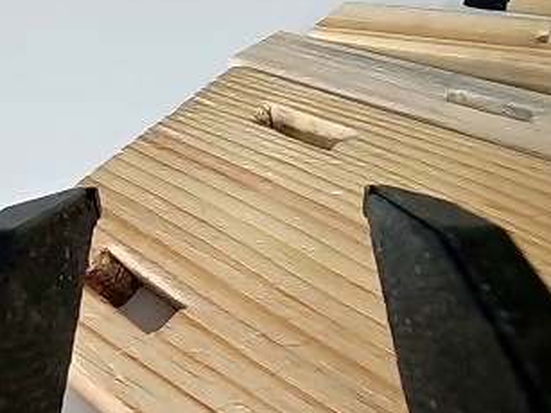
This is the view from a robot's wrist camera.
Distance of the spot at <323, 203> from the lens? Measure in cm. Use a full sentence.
The estimated depth of the spot at <323, 203> from the camera is 17.6 centimetres.

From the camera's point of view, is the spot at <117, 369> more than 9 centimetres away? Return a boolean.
true

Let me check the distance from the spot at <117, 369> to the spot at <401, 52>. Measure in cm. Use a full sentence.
A straight line from the spot at <117, 369> to the spot at <401, 52> would be 18.6 centimetres long.

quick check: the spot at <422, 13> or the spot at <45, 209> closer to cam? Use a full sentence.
Between the spot at <422, 13> and the spot at <45, 209>, the lens is nearest to the spot at <45, 209>.

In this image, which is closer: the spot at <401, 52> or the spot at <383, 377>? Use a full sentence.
In the comparison between the spot at <401, 52> and the spot at <383, 377>, the closer to the camera is the spot at <383, 377>.

